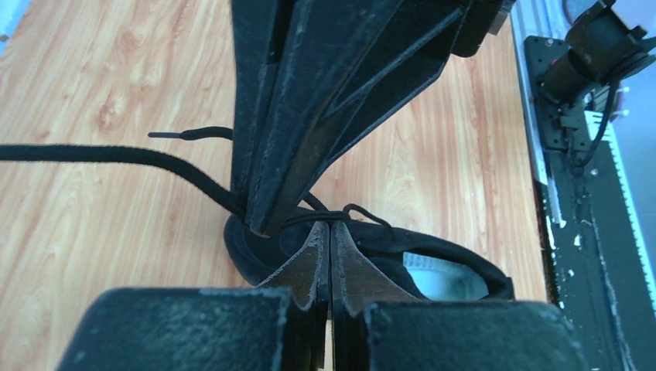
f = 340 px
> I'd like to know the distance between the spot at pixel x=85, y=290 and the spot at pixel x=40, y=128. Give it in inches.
8.1 in
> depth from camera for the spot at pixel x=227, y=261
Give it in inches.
14.4 in
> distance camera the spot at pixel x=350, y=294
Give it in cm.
7.2 cm
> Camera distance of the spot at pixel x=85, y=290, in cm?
34.1 cm
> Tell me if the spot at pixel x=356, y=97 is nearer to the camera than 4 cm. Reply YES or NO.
NO
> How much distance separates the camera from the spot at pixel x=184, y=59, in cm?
45.0 cm
